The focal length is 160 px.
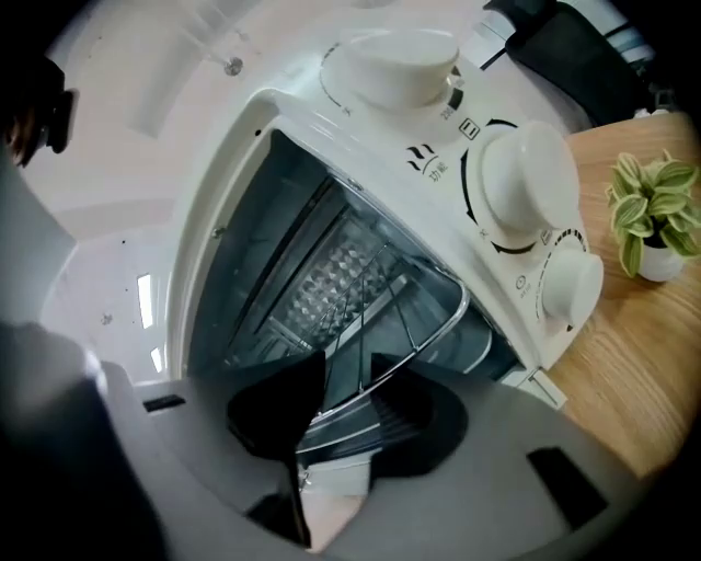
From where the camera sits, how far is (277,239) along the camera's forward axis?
121mm

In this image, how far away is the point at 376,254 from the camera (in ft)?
0.987

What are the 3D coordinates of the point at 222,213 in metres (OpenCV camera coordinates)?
(-0.060, -0.028, 0.064)

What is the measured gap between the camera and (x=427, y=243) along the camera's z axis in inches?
2.29

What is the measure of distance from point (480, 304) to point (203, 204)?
13.6 cm

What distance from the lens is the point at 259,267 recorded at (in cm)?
12.8

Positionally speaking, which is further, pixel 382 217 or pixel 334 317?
pixel 334 317

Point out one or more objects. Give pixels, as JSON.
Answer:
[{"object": "baking tray", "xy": [378, 380]}]

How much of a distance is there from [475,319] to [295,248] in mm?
243

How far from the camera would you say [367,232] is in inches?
11.35

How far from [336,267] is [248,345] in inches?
9.15

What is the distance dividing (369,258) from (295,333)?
24.7 centimetres

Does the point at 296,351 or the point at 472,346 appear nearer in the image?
the point at 472,346

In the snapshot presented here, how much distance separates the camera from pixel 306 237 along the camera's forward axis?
0.247 m

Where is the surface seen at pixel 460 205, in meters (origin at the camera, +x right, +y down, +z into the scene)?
(0.037, -0.023, 0.047)

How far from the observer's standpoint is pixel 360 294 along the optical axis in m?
0.325

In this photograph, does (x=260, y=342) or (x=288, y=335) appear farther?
(x=288, y=335)

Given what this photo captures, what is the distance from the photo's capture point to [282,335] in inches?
13.91
